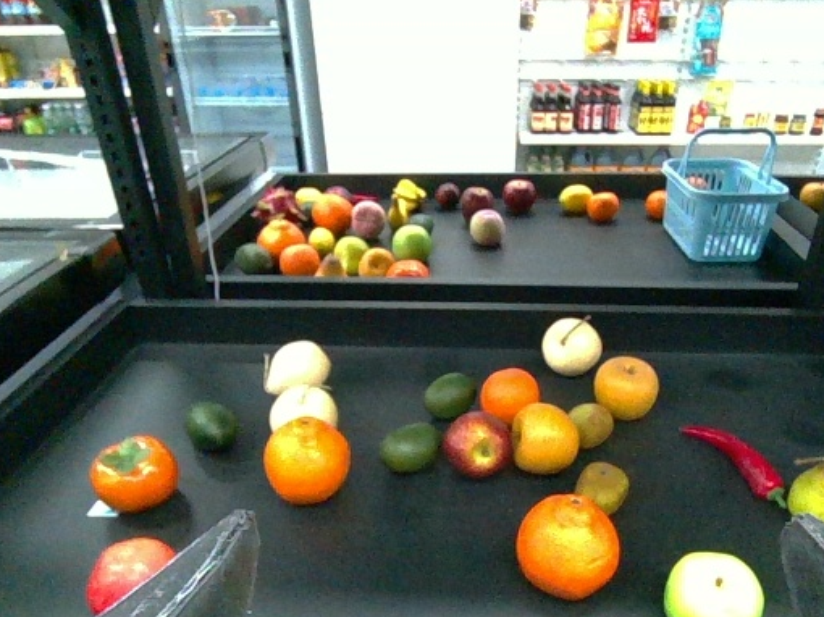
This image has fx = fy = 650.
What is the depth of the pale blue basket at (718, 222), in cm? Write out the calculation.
Real span ≈ 25.0 cm
Edges: (668, 195), (787, 195)
Apparent span = 787 - 668 = 119 px
Depth = focal length · real span / apparent span = 650 · 25.0 / 119 = 136.6 cm
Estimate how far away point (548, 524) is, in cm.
59.1
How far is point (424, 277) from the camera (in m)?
1.128
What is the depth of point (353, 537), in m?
0.684
